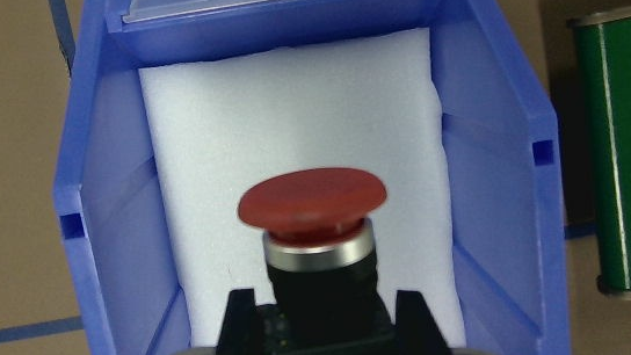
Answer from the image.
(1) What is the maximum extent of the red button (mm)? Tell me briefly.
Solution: The overall length of the red button works out to 43mm.
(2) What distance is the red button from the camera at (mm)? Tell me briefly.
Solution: Along the camera's viewing axis, the red button is 149mm out.
